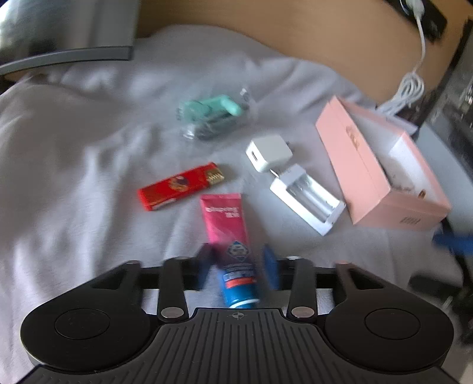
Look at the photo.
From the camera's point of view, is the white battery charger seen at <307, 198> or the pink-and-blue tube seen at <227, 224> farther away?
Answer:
white battery charger
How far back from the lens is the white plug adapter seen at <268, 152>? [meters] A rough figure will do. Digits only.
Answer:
0.23
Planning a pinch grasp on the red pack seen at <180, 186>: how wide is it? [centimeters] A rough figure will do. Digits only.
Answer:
2
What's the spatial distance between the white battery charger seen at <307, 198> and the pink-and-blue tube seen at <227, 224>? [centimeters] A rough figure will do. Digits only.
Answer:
12
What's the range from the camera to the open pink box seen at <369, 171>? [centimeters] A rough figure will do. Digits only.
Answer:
22
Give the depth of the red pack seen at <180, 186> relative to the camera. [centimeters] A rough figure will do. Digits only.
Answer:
19
